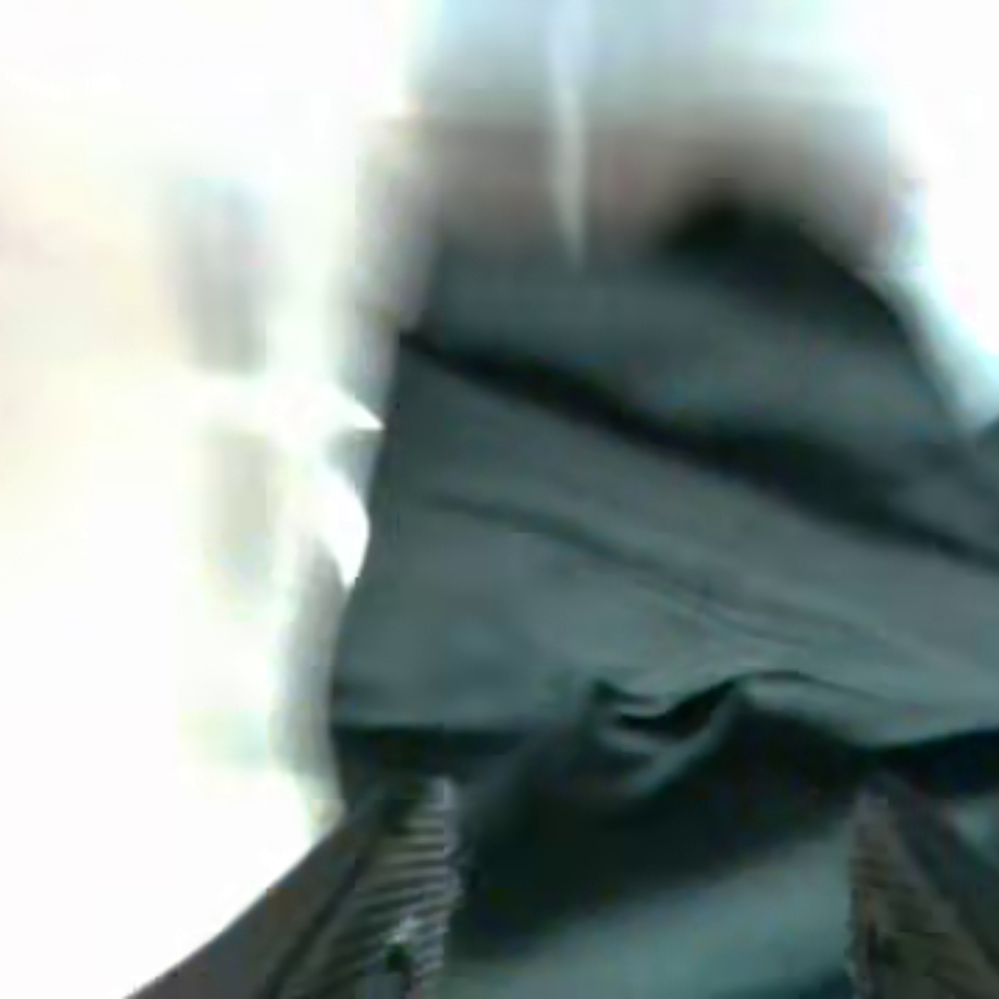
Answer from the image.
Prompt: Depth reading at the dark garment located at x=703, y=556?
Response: Maybe 20.4 centimeters.

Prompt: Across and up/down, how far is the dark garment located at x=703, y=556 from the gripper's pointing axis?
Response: You'd move 1.8 centimeters right and 2.9 centimeters down.

